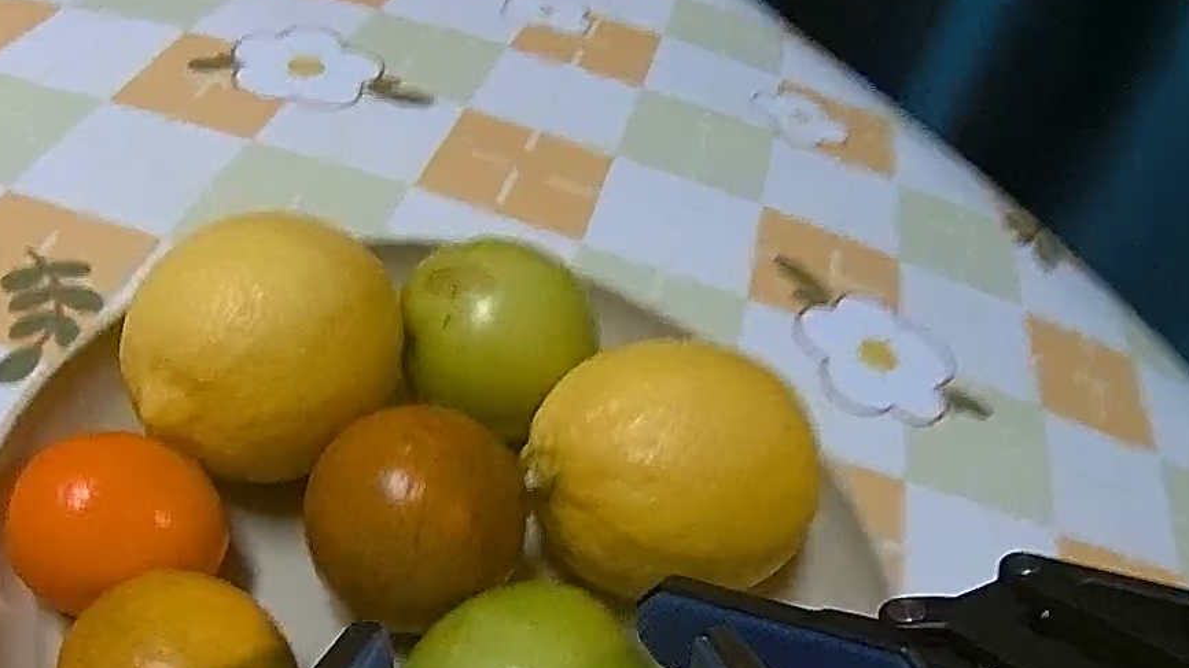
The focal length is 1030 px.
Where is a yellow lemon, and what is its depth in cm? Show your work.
Location: (258, 336)
Endpoints: (157, 435), (364, 246)
Size in the image = √((364 − 157)² + (435 − 246)²) = 280 px
Real size ≈ 5.7 cm
Distance = focal length × real size ÷ size in the image = 1030 × 5.7 ÷ 280 = 21.0 cm
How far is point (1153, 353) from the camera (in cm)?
37.1
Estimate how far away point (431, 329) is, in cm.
22.2
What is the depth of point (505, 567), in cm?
19.6
